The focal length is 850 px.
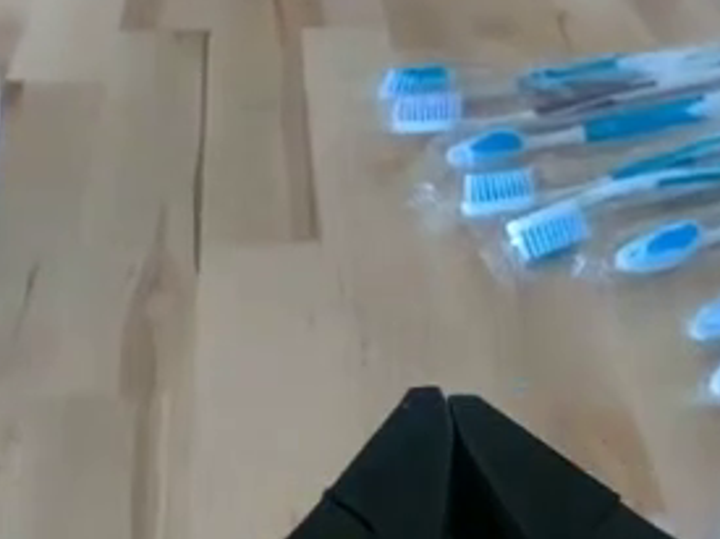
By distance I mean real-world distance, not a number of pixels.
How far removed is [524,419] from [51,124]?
0.227 metres

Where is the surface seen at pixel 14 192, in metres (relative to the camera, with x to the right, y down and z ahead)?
(-0.130, -0.029, 0.320)

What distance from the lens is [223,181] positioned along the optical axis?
329 mm

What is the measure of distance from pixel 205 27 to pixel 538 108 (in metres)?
0.166

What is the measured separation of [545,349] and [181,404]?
11.6 cm

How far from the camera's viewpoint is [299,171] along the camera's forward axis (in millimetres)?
335

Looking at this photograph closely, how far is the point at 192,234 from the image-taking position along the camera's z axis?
307 millimetres

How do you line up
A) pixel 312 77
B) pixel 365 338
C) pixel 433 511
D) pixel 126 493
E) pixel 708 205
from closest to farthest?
pixel 433 511
pixel 126 493
pixel 365 338
pixel 708 205
pixel 312 77

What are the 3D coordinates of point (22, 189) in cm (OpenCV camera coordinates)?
(-12.7, -3.0, 32.1)

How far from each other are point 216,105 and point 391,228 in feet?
0.346

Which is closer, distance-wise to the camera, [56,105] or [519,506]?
[519,506]

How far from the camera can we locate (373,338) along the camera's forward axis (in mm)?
275

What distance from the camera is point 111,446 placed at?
0.791 feet

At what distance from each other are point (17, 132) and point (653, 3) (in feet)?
1.079

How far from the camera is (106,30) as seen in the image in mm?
407

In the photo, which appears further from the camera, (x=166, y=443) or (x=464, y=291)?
(x=464, y=291)

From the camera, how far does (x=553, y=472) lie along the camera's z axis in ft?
0.266

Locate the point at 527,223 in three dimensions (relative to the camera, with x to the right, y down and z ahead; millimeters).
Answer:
(60, -16, 305)

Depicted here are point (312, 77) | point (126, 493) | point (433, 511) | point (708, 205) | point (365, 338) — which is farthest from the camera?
point (312, 77)

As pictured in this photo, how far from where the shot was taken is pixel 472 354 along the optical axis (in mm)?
272

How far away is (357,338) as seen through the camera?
27.5 centimetres

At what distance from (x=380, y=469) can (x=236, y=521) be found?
156 mm
